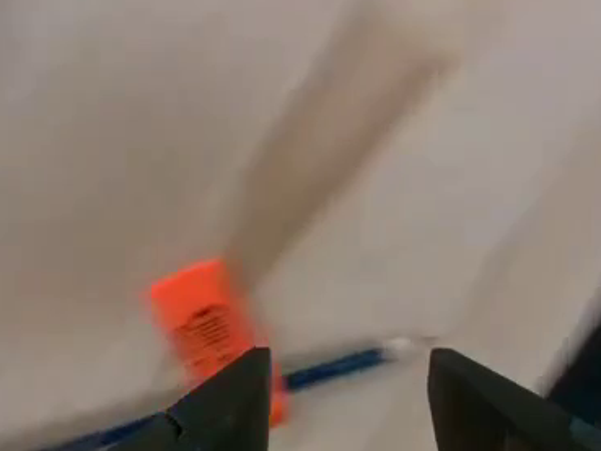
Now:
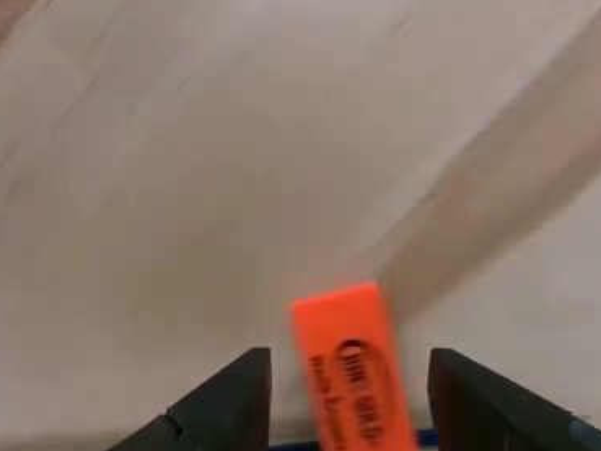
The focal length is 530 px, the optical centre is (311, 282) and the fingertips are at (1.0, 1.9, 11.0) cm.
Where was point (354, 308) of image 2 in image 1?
[205, 281]
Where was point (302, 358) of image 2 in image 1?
[164, 332]
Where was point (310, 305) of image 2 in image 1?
[166, 285]
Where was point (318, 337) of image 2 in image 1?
[176, 312]
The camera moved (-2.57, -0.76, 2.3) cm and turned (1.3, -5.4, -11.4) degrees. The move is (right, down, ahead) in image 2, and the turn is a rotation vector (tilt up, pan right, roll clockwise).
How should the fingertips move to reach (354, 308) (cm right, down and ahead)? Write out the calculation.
In image 1: (205, 281)
Lens distortion: small
Corrected for the turn = (205, 281) rotated by (-1.3, 5.4, 11.4) degrees = (257, 277)
Shift in x = 257 − 354 = -97 px
Pixels from centre = 257 − 311 = -54 px
Depth = (focal length × move right − pixels from centre × move ahead) / shift = (530 × (-2.57) − (-54) × 2.3) / (-97) = (-1362.1 − (-124.2)) / (-97) = -1237.9 / (-97) = 12.8 cm
Right of the camera = (x − centre x) × depth / focal length = (354 − 311) × 12.8 / 530 = 1.0 cm
Down from the camera = (y − centre y) × depth / focal length = (308 − 282) × 12.8 / 530 = 0.6 cm
Offset = (right, down, depth) − fingertips = (1.0, 0.6, 12.8) − (1.0, 1.9, 11.0) = (0.0, -1.3, 1.8) cm
Would closing now pinch that exact spot? no
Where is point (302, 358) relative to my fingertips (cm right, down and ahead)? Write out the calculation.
In image 1: (164, 332)
Lens distortion: small
Corrected for the turn = (164, 332) rotated by (-1.3, 5.4, 11.4) degrees = (208, 318)
Shift in x = 208 − 302 = -94 px
Pixels from centre = 208 − 311 = -103 px
Depth = (focal length × move right − pixels from centre × move ahead) / shift = (530 × (-2.57) − (-103) × 2.3) / (-94) = (-1362.1 − (-236.9)) / (-94) = -1125.2 / (-94) = 12.0 cm
Right of the camera = (x − centre x) × depth / focal length = (302 − 311) × 12.0 / 530 = -0.2 cm
Down from the camera = (y − centre y) × depth / focal length = (358 − 282) × 12.0 / 530 = 1.7 cm
Offset = (right, down, depth) − fingertips = (-0.2, 1.7, 12.0) − (1.0, 1.9, 11.0) = (-1.2, -0.2, 1.0) cm
Would closing now pinch that exact spot? maybe
